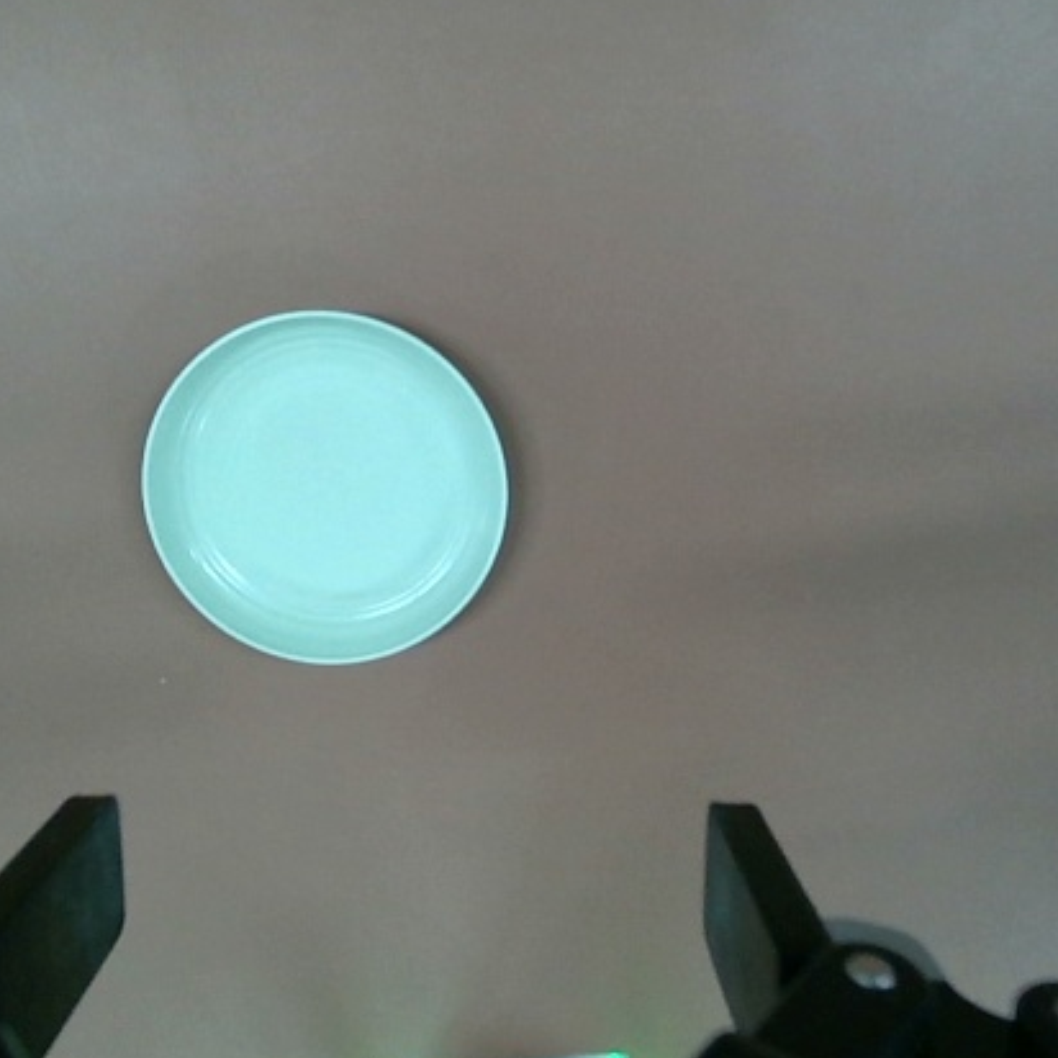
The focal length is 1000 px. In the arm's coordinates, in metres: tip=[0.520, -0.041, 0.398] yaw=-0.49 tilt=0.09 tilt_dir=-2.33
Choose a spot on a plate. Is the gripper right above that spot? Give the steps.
Plate: at (324, 460)
Where the gripper would land: (478, 432)
Offset right in the picture ≈ -0.087 m
Offset up in the picture ≈ -0.018 m
Picture right, in the arm's axes = (cos(yaw), sin(yaw)) = (cos(-0.49), sin(-0.49)) = (0.882, -0.471)
Picture up, in the arm's axes = (-sin(yaw), cos(yaw)) = (0.471, 0.882)
Move = offset right * picture right + offset up * picture up = -0.087 * (0.882, -0.471) + (-0.018) * (0.471, 0.882) = (-0.085, 0.025) m
Target = tip + move = (0.520, -0.041) + (-0.085, 0.025) = (0.435, -0.016) m
Length of the move = sqrt((-0.085)^2 + 0.025^2) = 0.089 m
Lined up (within 0.02 m)? 0.089 >= 0.02, so no
